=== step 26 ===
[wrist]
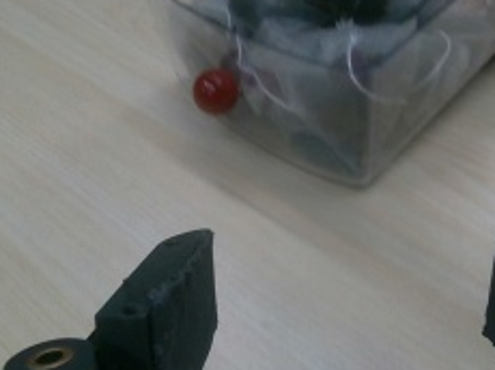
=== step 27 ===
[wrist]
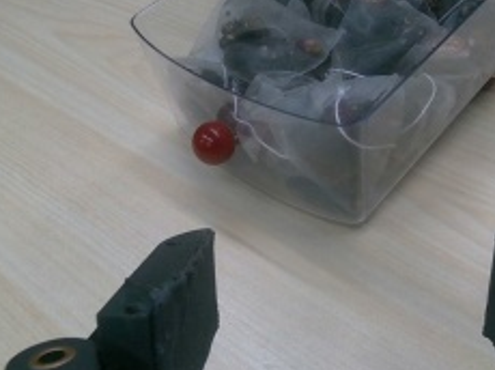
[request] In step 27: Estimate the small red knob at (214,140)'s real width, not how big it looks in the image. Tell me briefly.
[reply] Around 1.7 centimetres across.
